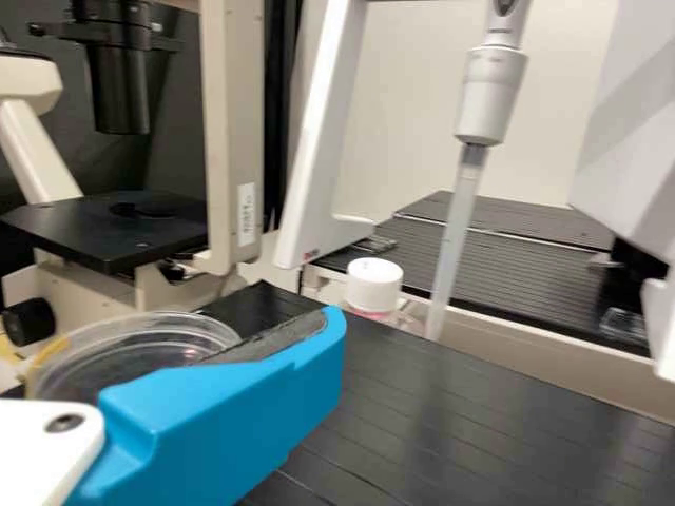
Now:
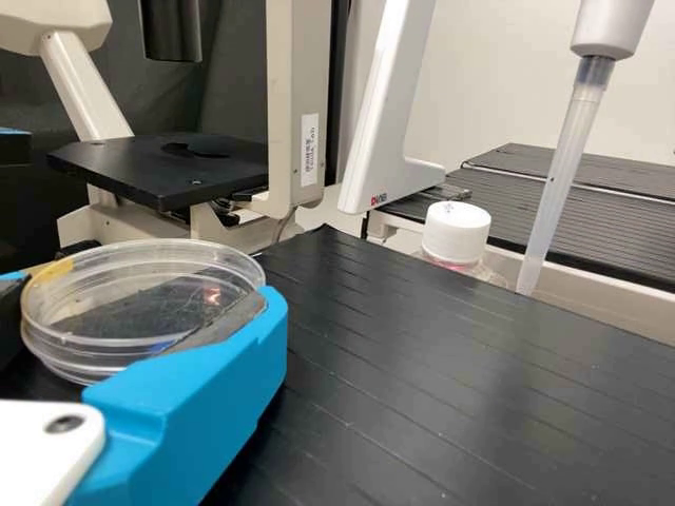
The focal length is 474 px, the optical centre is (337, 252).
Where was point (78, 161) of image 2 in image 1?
[27, 227]
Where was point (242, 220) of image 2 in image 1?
[186, 275]
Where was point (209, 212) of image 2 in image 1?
[154, 271]
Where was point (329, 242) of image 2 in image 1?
[265, 299]
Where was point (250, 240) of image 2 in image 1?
[195, 293]
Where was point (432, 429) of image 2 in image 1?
[335, 461]
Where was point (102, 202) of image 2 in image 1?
[49, 261]
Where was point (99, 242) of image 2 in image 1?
[46, 301]
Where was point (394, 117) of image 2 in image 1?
[322, 183]
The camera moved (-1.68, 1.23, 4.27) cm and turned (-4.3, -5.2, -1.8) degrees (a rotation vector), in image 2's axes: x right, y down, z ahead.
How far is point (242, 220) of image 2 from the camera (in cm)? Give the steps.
Match in image 1: (186, 275)
Lens distortion: small
Without the rotation = (186, 275) rotated by (4.3, 5.2, 1.8) degrees = (232, 235)
Disparity in y = 235 − 220 = 15 px
Pixels from centre = 235 − 252 = -17 px
Depth = (focal length × move down − pixels from centre × move ahead) ÷ disparity = (474 × 1.23 − (-17) × 4.27) ÷ 15 = (583.02 − (-72.59)) ÷ 15 = 655.61 ÷ 15 = 43.7 cm
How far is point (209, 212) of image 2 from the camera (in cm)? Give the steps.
Match in image 1: (154, 271)
Lens distortion: small
Without the rotation = (154, 271) rotated by (4.3, 5.2, 1.8) degrees = (202, 230)
Disparity in y = 230 − 212 = 18 px
Pixels from centre = 230 − 252 = -22 px
Depth = (focal length × move down − pixels from centre × move ahead) ÷ disparity = (474 × 1.23 − (-22) × 4.27) ÷ 18 = (583.02 − (-93.94)) ÷ 18 = 676.96 ÷ 18 = 37.6 cm
